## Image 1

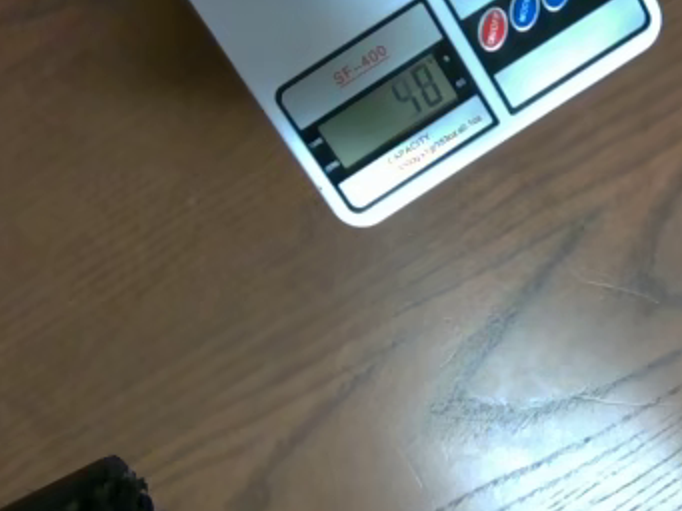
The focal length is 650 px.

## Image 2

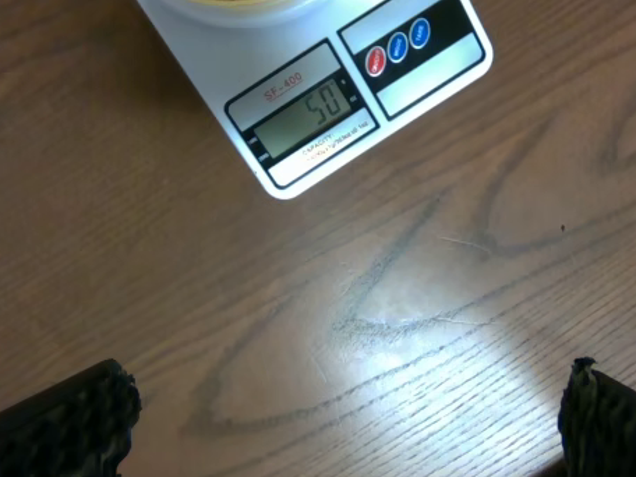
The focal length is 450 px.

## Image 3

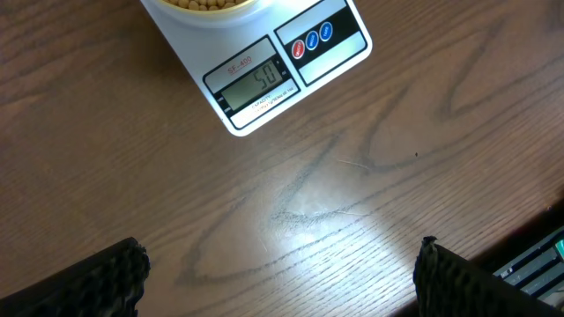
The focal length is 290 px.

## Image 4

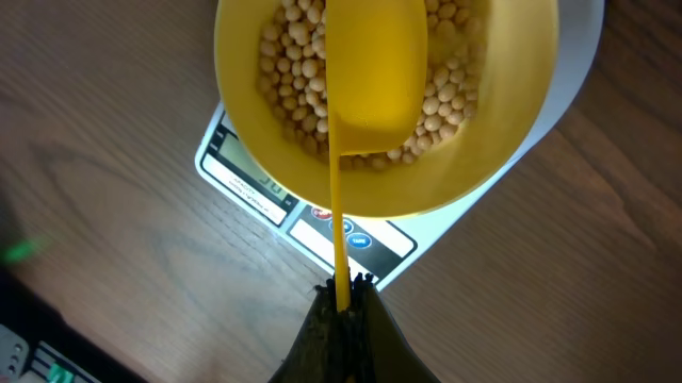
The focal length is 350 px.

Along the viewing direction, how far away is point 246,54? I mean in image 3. 0.241 metres
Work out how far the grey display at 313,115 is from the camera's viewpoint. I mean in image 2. 0.249 metres
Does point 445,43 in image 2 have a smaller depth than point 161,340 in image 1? Yes
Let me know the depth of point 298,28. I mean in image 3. 0.243 metres
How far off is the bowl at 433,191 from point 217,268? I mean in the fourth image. 0.199 metres
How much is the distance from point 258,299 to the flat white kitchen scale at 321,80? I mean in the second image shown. 0.133 metres
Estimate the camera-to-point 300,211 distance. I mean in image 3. 0.283 metres
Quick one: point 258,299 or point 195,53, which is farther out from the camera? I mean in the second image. Point 258,299
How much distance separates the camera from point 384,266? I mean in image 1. 0.273 metres
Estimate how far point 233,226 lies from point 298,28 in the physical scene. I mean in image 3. 0.191 metres
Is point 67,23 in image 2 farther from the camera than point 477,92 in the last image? Yes
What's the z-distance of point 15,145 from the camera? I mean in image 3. 0.255 metres
